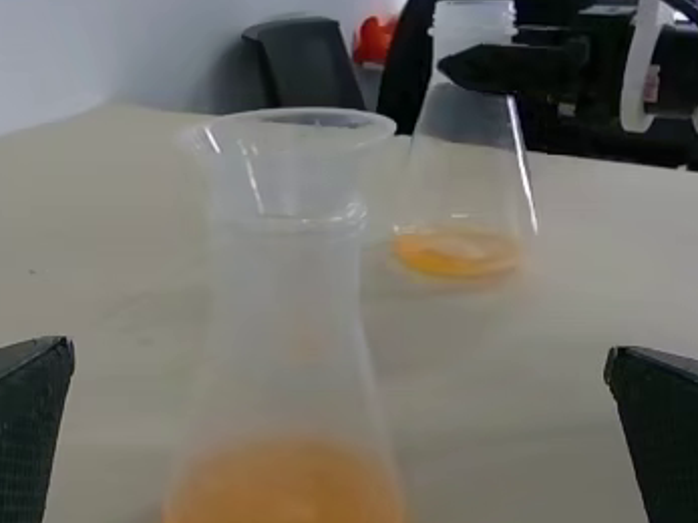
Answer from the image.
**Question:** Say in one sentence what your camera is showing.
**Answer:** Two clear containers holding orange liquid are in view over a pale tabletop, and a black gripper is at the farther one.

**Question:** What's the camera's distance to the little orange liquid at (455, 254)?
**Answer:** 48.3 centimetres.

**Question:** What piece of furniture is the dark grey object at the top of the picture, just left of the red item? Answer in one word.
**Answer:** Chair

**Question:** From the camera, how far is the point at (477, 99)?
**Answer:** 46.1 centimetres.

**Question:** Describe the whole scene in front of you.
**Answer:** A clear, wide-mouthed container with orange liquid in the bottom is close to the camera, between two dark gripper fingers at the sides of the view. Behind it, a black gripper reaches in from the right to a clear flask that also holds some orange liquid. A pale table fills most of the view, with a dark chair and a red object in the background.

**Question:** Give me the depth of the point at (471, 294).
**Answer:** 47.7 centimetres.

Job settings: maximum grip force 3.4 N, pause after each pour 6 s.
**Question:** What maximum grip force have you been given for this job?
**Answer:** The maximum grip force is 3.4 N.

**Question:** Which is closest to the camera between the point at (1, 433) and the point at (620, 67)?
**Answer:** The point at (1, 433).

